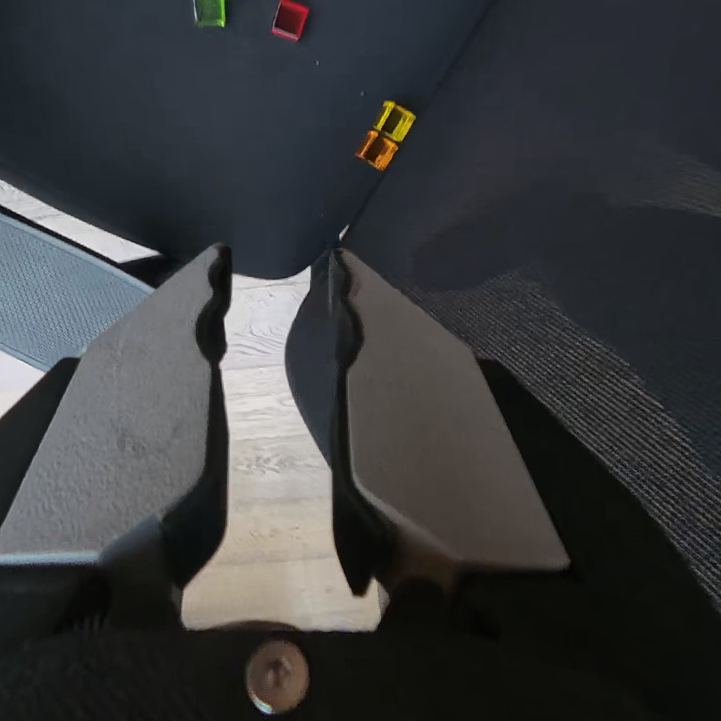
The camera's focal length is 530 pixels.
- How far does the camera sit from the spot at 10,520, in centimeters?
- 6.4 cm
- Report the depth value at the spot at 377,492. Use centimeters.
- 7.5 cm
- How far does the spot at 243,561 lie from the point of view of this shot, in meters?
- 1.259 m
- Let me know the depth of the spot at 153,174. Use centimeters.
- 44.2 cm
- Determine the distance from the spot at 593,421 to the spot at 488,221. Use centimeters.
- 11.6 cm
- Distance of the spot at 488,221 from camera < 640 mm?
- Yes
